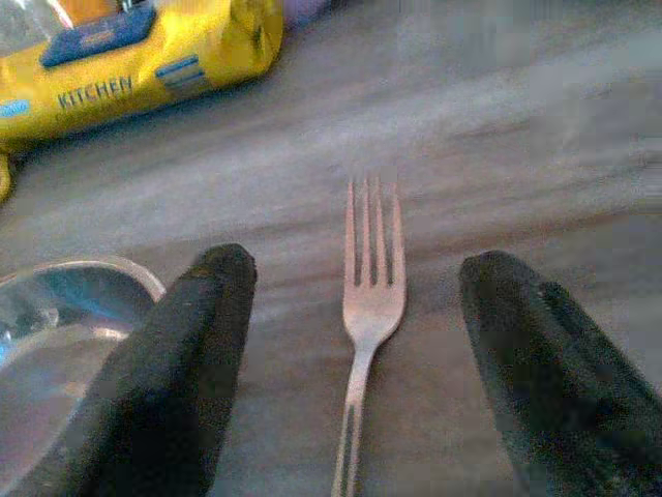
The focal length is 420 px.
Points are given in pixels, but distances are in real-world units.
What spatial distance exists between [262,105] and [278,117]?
0.093 ft

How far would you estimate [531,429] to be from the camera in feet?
0.227

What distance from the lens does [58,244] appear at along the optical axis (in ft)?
0.767

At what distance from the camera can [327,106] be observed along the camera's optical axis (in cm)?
26.3

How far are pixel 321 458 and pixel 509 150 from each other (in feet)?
0.479

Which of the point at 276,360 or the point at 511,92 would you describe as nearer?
the point at 276,360

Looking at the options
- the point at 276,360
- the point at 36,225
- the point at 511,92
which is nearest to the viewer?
the point at 276,360

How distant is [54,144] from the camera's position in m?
0.346

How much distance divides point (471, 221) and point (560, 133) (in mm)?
65

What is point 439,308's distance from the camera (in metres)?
0.137

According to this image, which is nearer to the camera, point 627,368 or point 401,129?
point 627,368

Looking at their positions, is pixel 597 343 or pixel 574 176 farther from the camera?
pixel 574 176

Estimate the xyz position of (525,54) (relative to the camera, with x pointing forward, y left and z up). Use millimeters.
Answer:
(241, -112, 109)

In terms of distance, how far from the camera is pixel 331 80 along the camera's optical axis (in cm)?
29.0

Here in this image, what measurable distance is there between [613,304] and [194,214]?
18.2 centimetres

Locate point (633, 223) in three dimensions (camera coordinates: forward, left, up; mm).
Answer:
(140, -101, 7)

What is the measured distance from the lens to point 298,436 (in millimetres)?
119

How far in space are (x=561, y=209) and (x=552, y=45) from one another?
14.0 cm

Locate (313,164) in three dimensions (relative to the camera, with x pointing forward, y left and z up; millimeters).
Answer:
(220, 9, 42)

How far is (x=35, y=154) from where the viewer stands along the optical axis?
1.125ft

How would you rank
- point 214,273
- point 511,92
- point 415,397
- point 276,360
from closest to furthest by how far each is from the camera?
point 214,273 < point 415,397 < point 276,360 < point 511,92

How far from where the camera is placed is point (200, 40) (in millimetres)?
275

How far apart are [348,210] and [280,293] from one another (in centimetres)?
4.9
